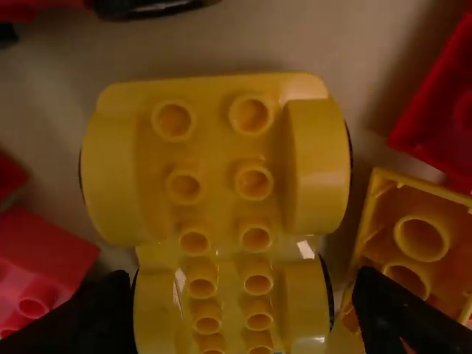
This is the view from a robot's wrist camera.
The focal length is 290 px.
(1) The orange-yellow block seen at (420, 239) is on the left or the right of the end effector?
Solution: Right.
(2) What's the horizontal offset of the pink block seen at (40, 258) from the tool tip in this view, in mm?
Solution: 64 millimeters left.
